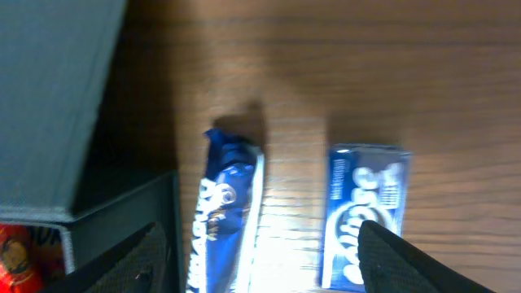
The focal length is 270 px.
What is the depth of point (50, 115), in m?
0.10
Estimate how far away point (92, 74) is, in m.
0.10
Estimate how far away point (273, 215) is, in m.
0.16
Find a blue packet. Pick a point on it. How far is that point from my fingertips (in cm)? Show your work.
Where the fingertips would meet: at (257, 242), depth ~ 9.5 cm
Blue packet: at (230, 190), depth ~ 13.7 cm
Ahead = object depth - fingertip depth = 13.7 - 9.5 = 4.2 cm
Right of the fingertips ~ -1.4 cm
Down from the fingertips ~ -1.2 cm
Straight-line distance = sqrt(ahead**2 + right**2 + down**2) = sqrt(4.2**2 + (-1.4)**2 + (-1.2)**2) = 4.6 cm
